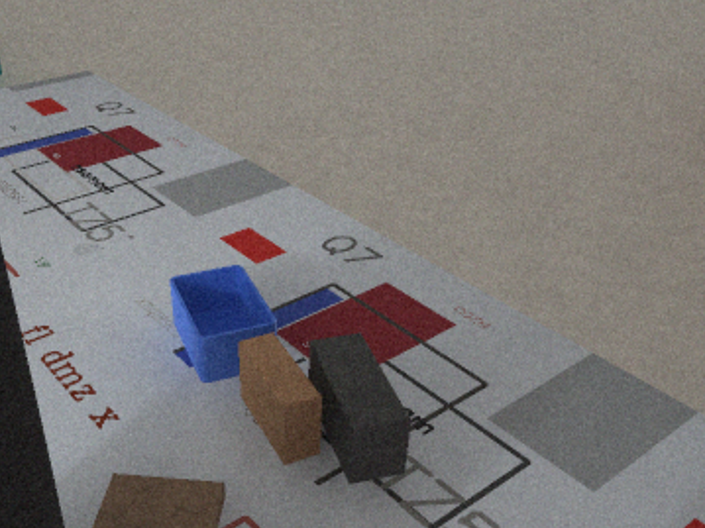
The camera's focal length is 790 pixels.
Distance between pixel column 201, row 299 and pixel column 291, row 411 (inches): 5.4 in
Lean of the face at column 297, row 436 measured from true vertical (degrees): 0°
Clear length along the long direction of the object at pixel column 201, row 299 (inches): 2.4 in
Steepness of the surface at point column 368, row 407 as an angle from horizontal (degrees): 0°
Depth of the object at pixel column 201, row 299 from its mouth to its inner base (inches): 1.1 in
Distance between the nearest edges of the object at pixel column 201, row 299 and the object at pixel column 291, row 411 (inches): 0.7 in
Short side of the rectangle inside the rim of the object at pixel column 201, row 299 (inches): 1.6 in
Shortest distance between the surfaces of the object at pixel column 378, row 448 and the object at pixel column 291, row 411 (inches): 0.3 in
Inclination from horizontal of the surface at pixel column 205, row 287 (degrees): 90°
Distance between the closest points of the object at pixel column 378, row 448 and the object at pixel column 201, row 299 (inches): 1.1 in
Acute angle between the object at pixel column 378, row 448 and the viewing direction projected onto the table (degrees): 20°
